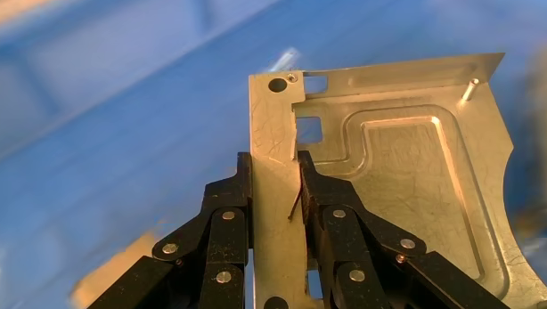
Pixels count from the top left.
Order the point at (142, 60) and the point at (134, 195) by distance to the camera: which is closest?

point at (134, 195)

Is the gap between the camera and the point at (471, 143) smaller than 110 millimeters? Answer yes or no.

No.

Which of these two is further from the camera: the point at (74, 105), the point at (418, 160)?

point at (74, 105)

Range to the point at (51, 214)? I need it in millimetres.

260

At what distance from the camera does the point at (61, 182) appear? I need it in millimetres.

274

